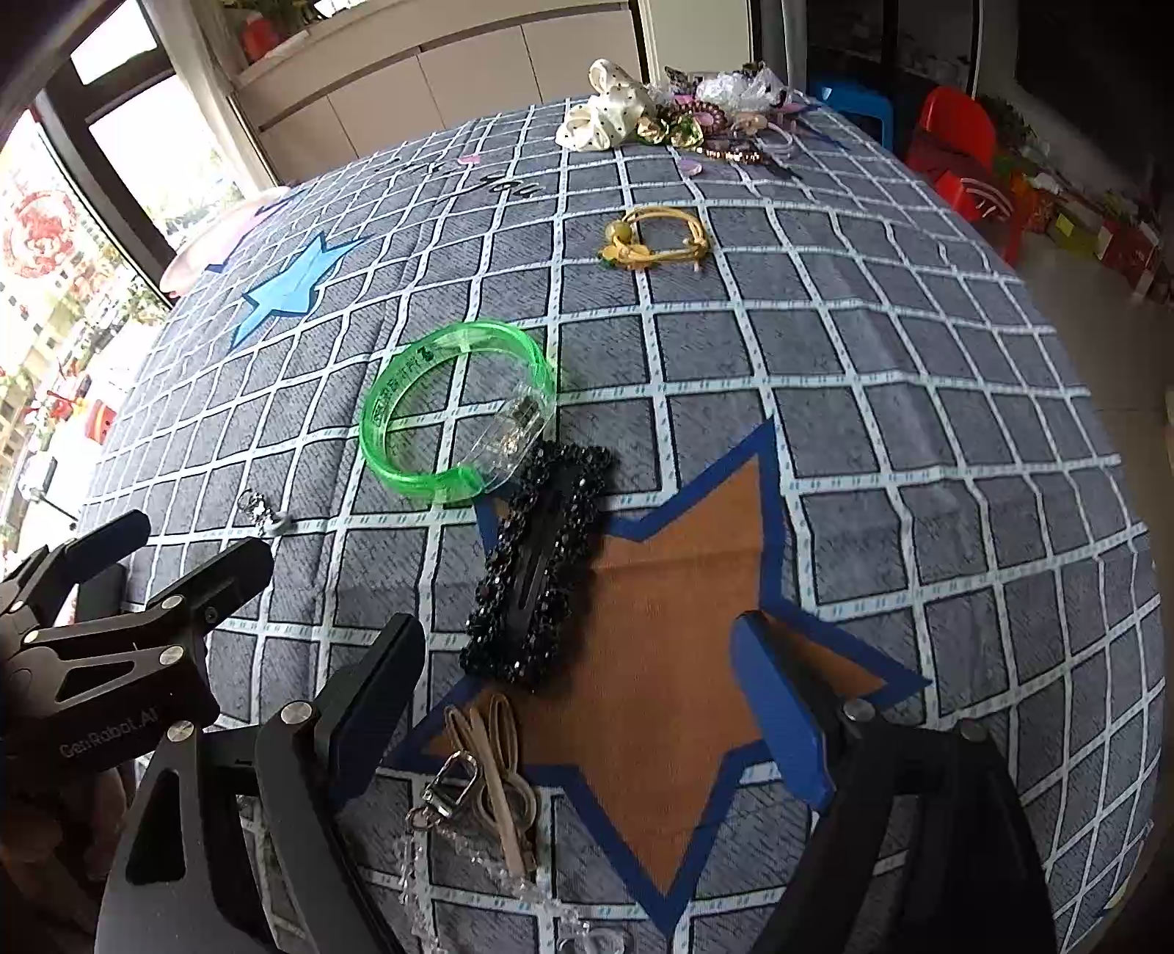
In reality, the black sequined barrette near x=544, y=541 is 2.6 centimetres wide.
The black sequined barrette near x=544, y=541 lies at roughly 13.4 centimetres from the camera.
